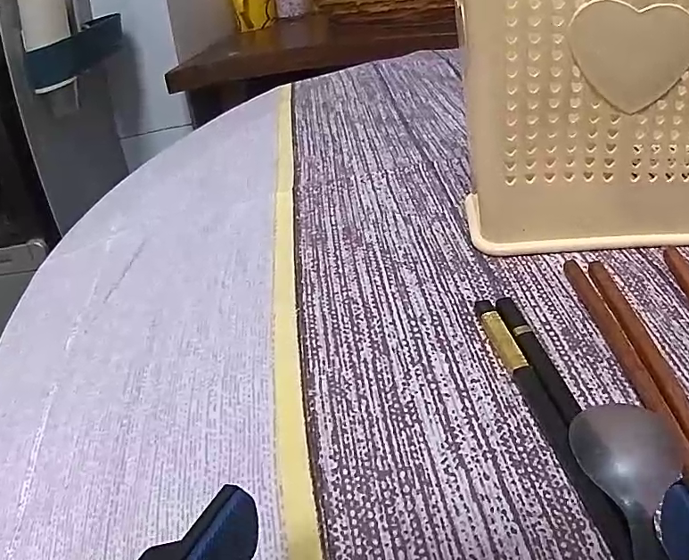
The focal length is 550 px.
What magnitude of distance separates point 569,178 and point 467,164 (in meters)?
0.110

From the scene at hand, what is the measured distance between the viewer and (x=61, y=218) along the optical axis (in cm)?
81.8

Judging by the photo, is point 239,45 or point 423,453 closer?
point 423,453

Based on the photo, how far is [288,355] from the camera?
21.5 centimetres

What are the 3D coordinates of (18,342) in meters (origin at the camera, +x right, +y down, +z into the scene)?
(-0.186, 0.029, 0.267)

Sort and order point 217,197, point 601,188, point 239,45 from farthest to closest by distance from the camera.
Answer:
point 239,45 > point 217,197 > point 601,188

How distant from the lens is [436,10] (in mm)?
750

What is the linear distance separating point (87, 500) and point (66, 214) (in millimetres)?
785

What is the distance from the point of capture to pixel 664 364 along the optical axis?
0.171 meters

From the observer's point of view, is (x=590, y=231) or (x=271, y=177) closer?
(x=590, y=231)

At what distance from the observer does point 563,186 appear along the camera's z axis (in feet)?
0.740

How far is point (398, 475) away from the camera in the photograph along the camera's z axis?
0.162 metres

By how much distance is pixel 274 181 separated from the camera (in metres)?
0.353

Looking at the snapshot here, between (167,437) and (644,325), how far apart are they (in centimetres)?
19.0

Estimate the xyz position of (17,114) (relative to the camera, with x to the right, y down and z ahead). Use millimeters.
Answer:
(-508, -255, 697)

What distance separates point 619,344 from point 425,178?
0.169 metres

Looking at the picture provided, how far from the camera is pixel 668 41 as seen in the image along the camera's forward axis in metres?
0.176

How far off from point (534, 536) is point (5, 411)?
0.778 feet

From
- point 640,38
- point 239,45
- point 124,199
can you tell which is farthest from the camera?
point 239,45

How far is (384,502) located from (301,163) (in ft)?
0.860

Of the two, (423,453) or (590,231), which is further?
(590,231)

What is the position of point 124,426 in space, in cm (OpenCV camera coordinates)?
(-9.0, 5.5, 20.1)

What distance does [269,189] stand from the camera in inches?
13.56
